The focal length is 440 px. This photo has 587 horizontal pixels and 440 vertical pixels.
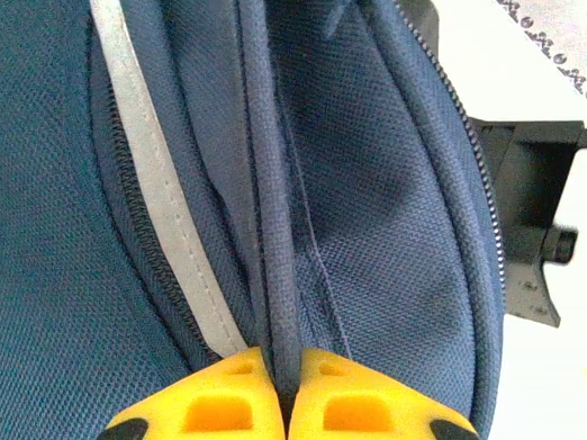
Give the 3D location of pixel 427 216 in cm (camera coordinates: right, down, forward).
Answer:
(2.8, -0.1, 9.3)

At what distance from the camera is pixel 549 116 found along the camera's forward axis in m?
0.467

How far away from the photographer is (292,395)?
7.3 centimetres

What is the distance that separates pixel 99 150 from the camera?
9.8 cm

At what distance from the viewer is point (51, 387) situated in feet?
0.343

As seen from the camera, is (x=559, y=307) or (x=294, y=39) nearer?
(x=294, y=39)

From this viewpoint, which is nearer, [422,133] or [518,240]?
[422,133]

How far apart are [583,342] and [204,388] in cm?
46.5

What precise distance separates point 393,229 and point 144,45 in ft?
0.210

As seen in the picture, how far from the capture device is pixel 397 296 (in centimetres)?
10.0

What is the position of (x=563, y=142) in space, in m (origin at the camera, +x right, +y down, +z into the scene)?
(0.108, -0.031, 0.176)

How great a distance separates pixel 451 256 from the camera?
0.094 m

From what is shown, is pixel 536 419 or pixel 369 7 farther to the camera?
pixel 536 419

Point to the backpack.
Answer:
(34, 220)

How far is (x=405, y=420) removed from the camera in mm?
66

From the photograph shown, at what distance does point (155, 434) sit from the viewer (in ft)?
0.199

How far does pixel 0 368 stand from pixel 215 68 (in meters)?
0.092

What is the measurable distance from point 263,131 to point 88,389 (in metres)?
0.076
